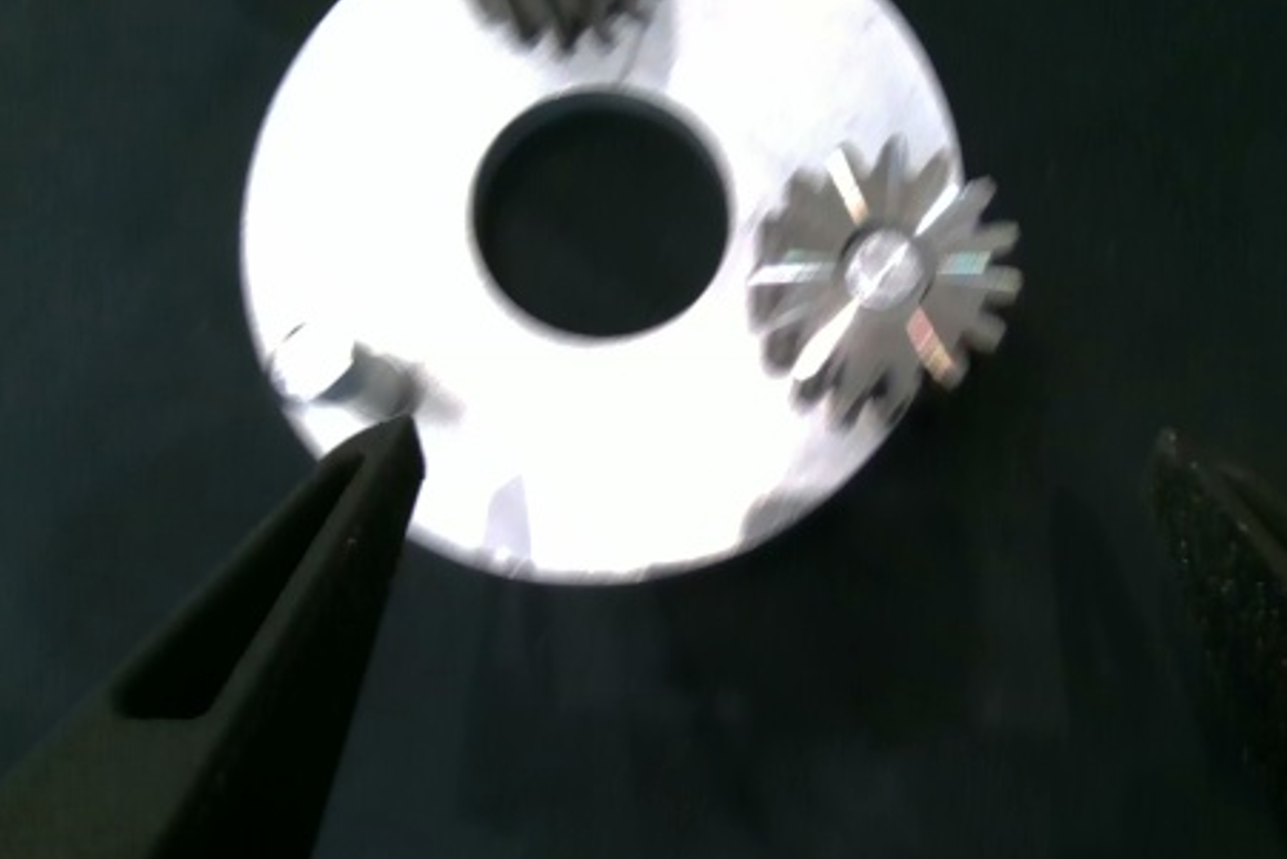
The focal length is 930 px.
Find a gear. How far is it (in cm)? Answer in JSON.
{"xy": [883, 281], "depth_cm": 14.4}
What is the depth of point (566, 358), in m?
0.173
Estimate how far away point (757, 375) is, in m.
0.170
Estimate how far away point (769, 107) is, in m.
0.176
